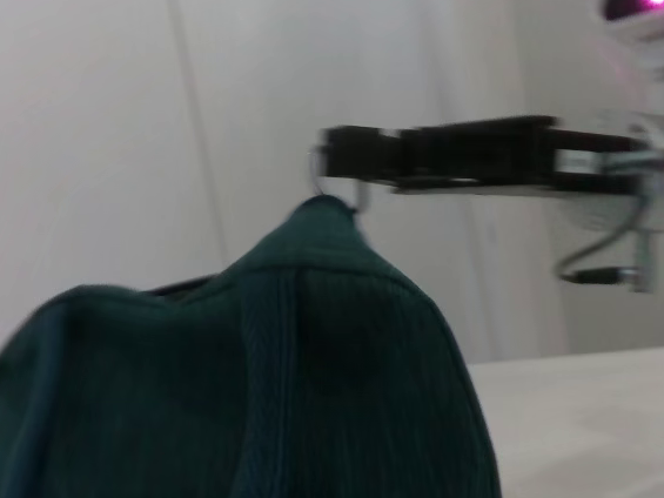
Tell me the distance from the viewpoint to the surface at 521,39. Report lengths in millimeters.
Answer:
1511 millimeters
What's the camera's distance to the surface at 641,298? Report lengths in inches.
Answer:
58.2 inches
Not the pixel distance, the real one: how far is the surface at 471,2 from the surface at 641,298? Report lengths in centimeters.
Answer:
67.7 centimeters
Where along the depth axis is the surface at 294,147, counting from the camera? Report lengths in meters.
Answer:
0.794 meters
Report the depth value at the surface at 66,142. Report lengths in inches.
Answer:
21.0 inches
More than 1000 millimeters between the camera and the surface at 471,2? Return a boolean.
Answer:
True
